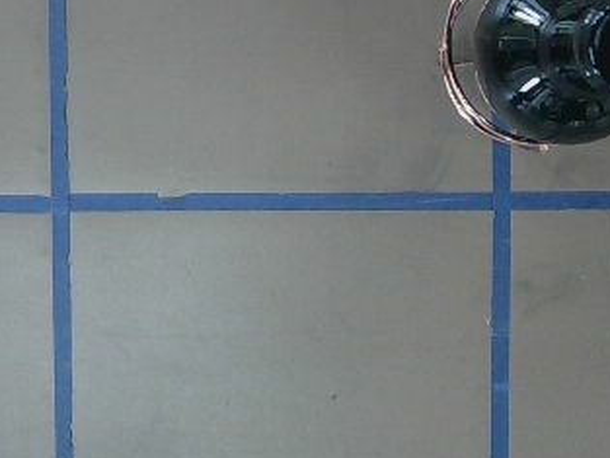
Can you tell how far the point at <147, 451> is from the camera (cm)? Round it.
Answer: I'd estimate 53 centimeters.
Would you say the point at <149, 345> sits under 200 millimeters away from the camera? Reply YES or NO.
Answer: NO.
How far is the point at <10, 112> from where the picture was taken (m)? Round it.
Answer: I'd estimate 0.52 meters.
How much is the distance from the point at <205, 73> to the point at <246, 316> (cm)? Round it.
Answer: About 14 centimeters apart.
